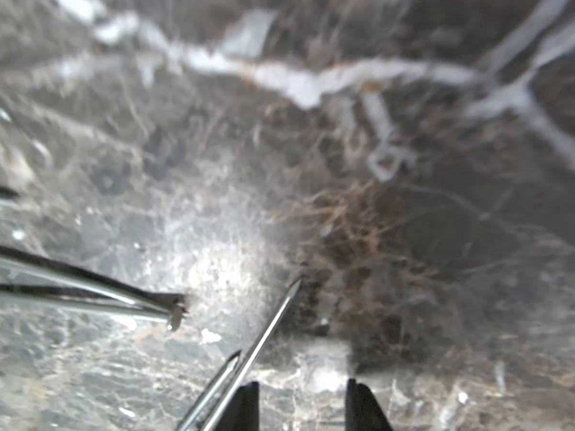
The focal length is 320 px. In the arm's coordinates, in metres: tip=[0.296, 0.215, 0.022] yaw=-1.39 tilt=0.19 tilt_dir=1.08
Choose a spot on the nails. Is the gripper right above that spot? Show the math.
Nails: at (271, 320)
Where the gripper would land: (305, 367)
Error right in the picture ~ -0.011 m
Error up in the picture ~ 0.016 m
Picture right, in the arm's axes = (cos(yaw), sin(yaw)) = (cos(-1.39), sin(-1.39)) = (0.180, -0.984)
Picture up, in the arm's axes = (-sin(yaw), cos(yaw)) = (0.984, 0.180)
Move = error right * picture right + error up * picture up = -0.011 * (0.180, -0.984) + 0.016 * (0.984, 0.180) = (0.014, 0.014) m
New position = tip + move = (0.296, 0.215) + (0.014, 0.014) = (0.310, 0.229) m
Distance to move = sqrt(0.014**2 + 0.014**2) = 0.01980 m
Lined up (within 0.02 m)? 0.01980 < 0.02, so yes
